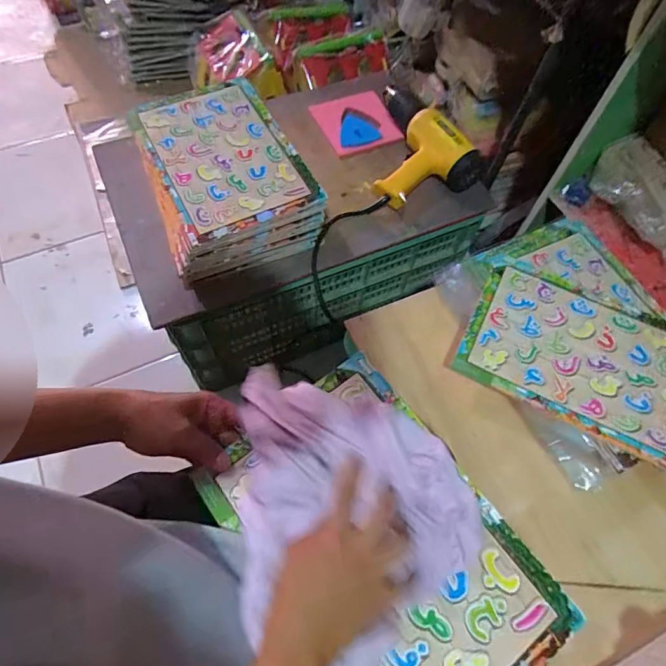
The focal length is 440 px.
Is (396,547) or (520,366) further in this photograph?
(520,366)

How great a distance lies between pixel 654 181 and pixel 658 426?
1.120 ft

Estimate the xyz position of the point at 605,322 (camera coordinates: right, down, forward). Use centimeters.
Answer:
(37.5, -1.4, 61.2)

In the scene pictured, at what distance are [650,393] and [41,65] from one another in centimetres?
180.7

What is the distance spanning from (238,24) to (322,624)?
1.202m

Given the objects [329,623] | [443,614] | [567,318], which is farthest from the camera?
[567,318]

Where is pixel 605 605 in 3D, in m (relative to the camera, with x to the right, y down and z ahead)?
(0.311, 0.311, 0.506)

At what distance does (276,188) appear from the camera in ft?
2.163

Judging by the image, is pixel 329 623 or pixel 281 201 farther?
pixel 281 201

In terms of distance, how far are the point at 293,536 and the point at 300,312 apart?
19.30 inches

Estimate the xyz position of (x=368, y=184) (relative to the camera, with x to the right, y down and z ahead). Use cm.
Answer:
(6.3, -26.5, 79.2)

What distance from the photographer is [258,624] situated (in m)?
0.343

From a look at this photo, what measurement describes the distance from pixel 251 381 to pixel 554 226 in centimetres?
55.4

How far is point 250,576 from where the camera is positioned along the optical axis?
364mm

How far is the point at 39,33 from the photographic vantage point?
1.422m

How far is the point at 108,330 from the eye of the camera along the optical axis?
999mm

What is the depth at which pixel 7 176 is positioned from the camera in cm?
126.9

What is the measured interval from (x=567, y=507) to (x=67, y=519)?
533mm

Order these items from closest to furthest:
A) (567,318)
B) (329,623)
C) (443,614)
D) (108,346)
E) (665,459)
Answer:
(329,623) → (443,614) → (665,459) → (567,318) → (108,346)

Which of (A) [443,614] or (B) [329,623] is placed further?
(A) [443,614]

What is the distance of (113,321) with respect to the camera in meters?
1.000

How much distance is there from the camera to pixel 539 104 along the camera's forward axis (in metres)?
0.929

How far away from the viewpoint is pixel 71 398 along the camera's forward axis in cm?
38.9
